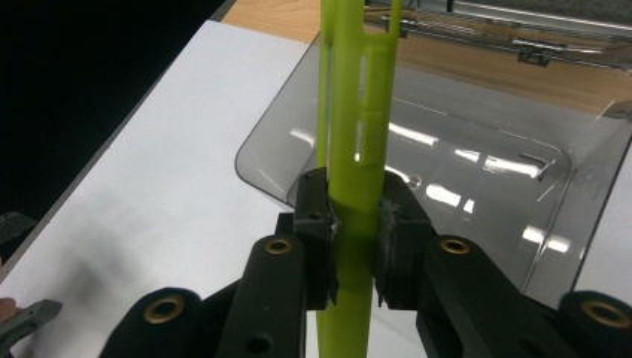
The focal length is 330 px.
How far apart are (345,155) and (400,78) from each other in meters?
0.309

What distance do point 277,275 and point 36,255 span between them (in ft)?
1.708

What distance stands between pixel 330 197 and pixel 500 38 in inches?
8.68

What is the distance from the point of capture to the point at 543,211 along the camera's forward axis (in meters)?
0.265

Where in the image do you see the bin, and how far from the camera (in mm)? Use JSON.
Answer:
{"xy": [476, 179], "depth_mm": 291}

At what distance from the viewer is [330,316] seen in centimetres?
9.6

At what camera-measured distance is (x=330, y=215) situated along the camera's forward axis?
0.082m

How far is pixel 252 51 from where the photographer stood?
17.78 inches

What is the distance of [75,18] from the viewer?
72.2cm

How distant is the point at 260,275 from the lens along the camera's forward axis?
6.3cm

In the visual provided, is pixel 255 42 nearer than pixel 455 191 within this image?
No

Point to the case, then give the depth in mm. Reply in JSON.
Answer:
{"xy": [358, 179], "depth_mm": 83}

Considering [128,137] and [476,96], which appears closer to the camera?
[476,96]

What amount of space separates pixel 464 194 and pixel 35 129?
89.1 cm

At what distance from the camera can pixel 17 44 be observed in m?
0.657

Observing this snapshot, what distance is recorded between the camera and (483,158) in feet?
0.974

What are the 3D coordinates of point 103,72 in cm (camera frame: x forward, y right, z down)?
(81.1, -53.4, -26.7)

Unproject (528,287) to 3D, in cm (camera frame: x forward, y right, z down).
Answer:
(24.6, 16.3, 8.3)

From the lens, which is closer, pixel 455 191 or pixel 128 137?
pixel 455 191
